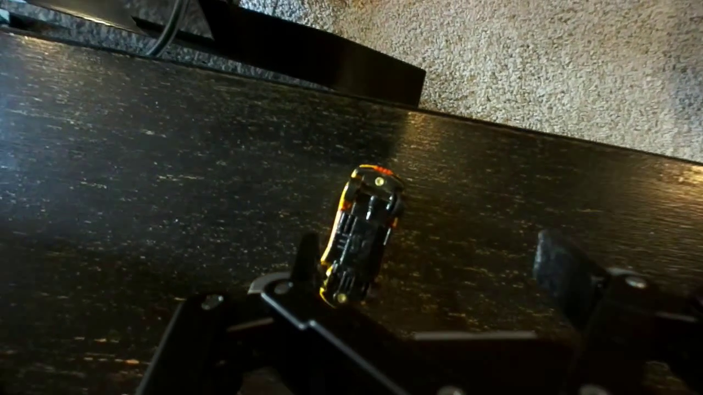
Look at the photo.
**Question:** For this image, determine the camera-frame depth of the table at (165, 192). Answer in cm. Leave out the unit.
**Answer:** 20.6

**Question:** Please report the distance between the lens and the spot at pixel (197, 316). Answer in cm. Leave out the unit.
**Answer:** 10.2

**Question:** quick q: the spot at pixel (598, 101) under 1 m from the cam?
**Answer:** yes

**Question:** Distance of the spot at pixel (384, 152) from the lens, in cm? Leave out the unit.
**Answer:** 22.2

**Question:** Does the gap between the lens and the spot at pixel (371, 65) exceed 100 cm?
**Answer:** no

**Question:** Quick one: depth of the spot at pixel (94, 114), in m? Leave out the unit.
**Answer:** 0.207

